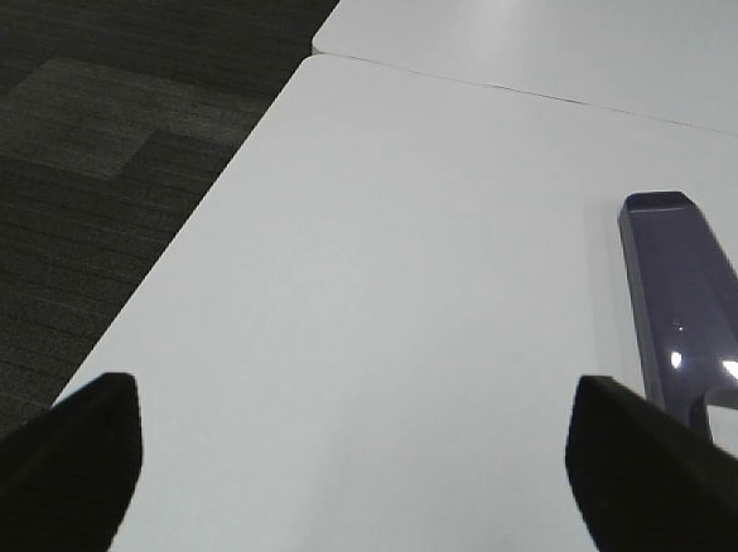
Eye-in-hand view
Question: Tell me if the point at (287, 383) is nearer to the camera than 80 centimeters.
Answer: Yes

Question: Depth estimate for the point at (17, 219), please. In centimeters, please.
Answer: About 147.4 centimeters

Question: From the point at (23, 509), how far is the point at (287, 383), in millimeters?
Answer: About 309 millimeters

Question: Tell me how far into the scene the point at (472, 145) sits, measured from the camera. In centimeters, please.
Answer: About 53.2 centimeters

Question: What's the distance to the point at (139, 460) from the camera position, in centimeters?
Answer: About 12.1 centimeters

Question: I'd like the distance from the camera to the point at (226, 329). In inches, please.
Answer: About 16.1 inches

